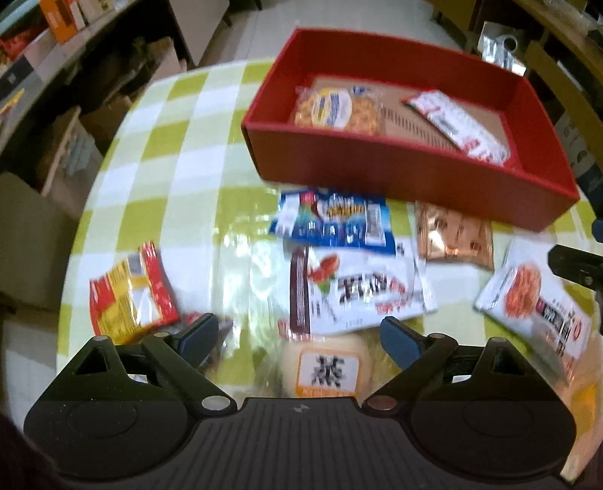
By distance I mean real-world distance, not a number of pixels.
> Find the distance between point (236, 113) and point (274, 253).
About 17.8 cm
> Say whether point (63, 247) sits closer to the lens than point (91, 409) does.
No
> how far past point (412, 314) is point (231, 184), depth-wise
About 7.0 cm
> Not the pixel distance, the real one: how far is point (91, 409) from point (63, 247)?
About 31.6 cm
> From the camera, how far is point (274, 253)?
About 22.1 cm
> Give me the depth of point (396, 96).
About 27.7 cm
> I need to know if point (236, 113) is closer than 60 cm to the camera.
Yes
